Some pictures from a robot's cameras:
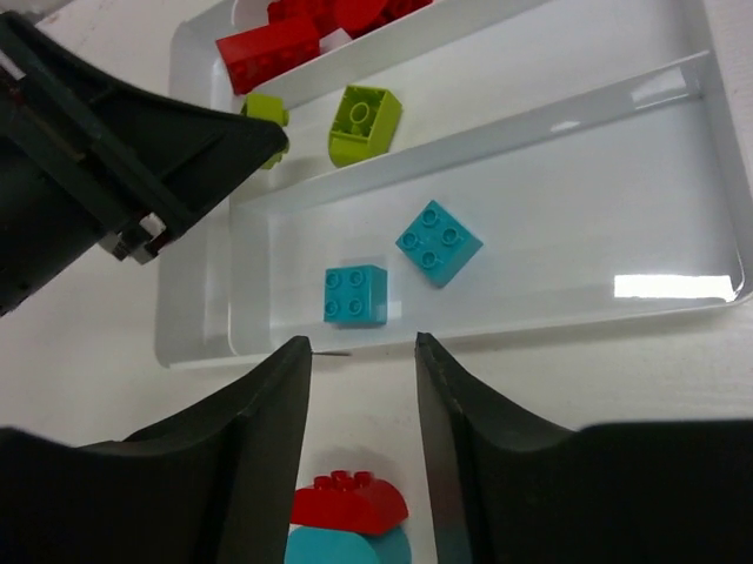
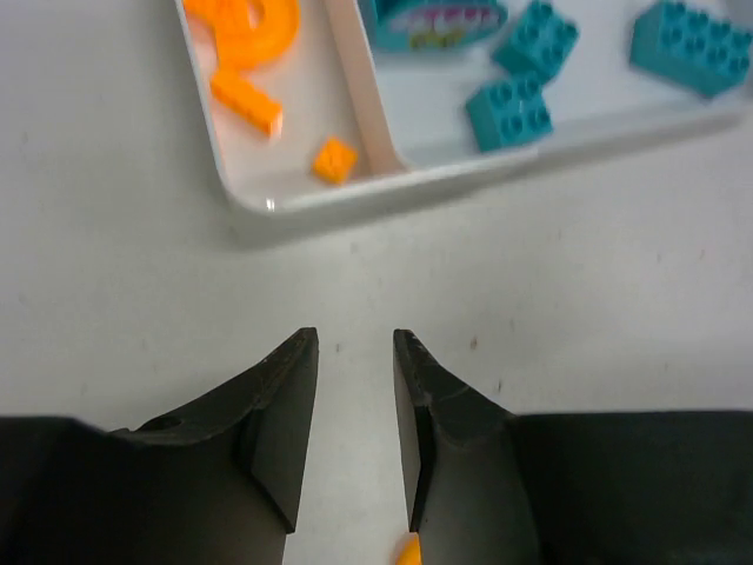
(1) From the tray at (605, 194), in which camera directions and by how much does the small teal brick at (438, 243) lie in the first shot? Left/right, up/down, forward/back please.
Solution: 0.079 meters left, 0.022 meters down, 0.017 meters forward
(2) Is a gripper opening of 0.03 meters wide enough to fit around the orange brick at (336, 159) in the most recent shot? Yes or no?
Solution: yes
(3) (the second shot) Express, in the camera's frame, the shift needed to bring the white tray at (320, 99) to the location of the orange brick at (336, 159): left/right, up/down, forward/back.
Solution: 0.008 meters right, 0.032 meters down, 0.009 meters back
